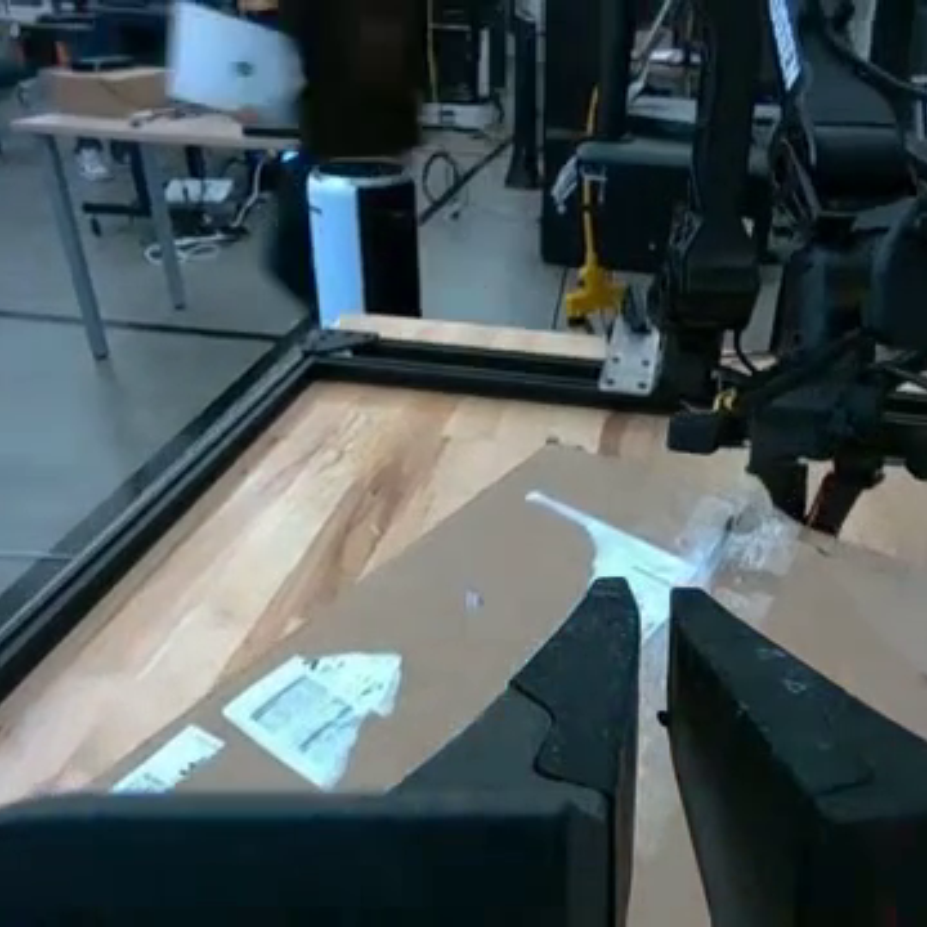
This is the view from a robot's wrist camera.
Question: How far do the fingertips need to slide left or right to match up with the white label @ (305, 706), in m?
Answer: 0.109m left

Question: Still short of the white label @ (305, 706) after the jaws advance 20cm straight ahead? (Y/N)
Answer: N

